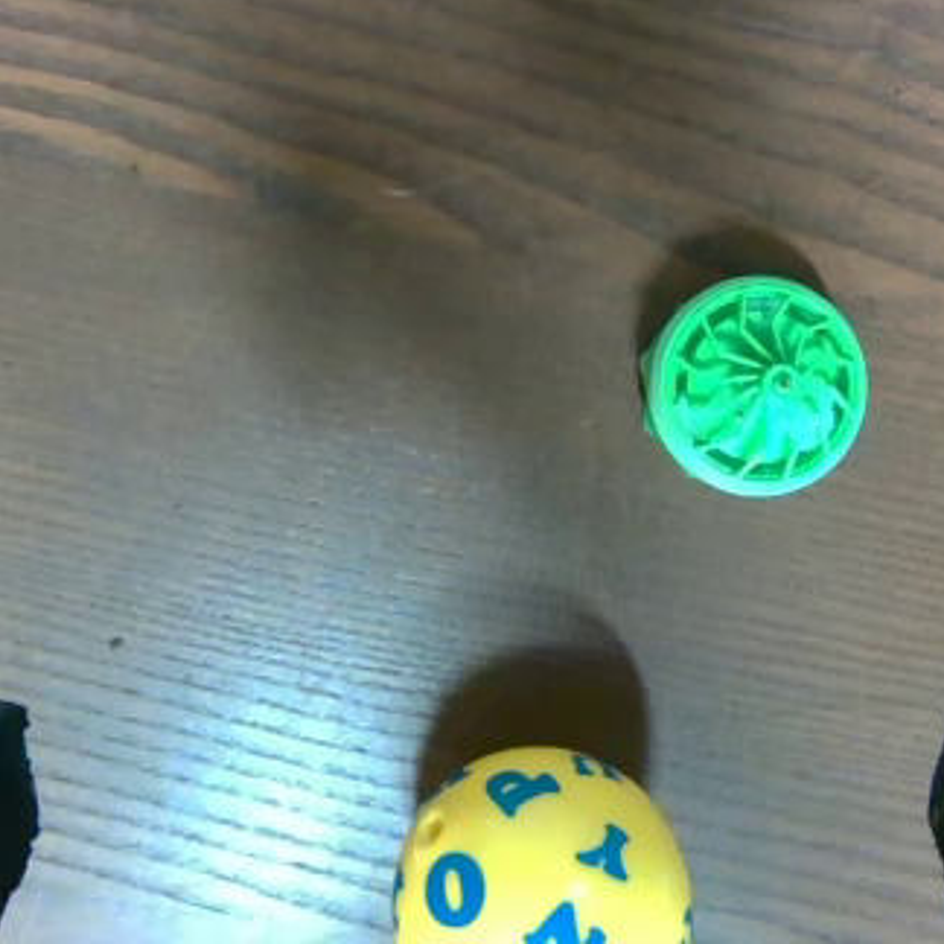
Since the yellow ball won't move, the green round toy must go to the left in the image to meet it.
Looking at the image, the yellow ball is positioned relative to the green round toy in this vertical direction: down.
